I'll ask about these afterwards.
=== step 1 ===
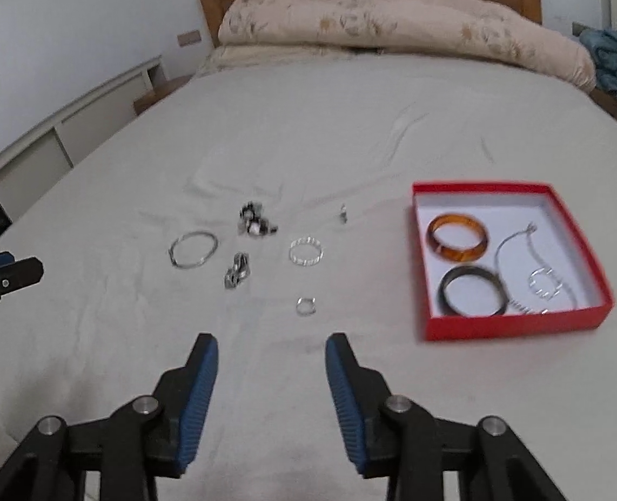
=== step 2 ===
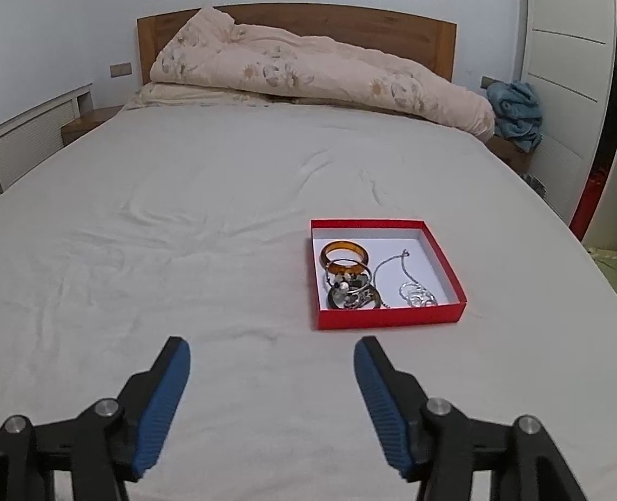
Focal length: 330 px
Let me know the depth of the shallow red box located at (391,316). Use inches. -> 15.9
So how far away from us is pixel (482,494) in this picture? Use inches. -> 9.2
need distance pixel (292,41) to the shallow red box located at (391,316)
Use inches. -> 59.8
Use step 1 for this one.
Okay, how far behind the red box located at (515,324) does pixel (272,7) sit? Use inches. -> 37.5
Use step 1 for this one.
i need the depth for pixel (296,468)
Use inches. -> 8.4
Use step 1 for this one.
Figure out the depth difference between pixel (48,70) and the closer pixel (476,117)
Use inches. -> 16.5
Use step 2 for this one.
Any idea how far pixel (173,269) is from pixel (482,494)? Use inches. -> 20.1
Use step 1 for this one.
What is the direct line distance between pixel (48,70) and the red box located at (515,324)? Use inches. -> 72.5
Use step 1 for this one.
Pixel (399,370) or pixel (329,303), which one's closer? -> pixel (399,370)
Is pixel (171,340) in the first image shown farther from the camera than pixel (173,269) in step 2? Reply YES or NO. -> NO
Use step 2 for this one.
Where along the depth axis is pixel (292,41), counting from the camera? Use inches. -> 55.7
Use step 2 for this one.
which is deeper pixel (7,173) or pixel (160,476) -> pixel (7,173)
